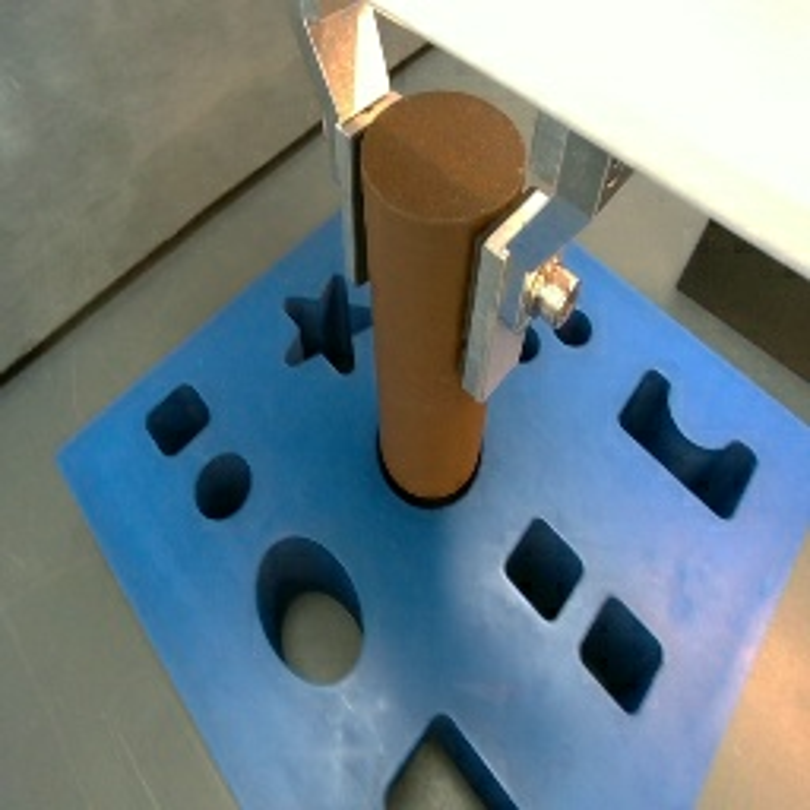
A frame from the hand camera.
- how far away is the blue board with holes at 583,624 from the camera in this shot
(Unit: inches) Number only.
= 6.8
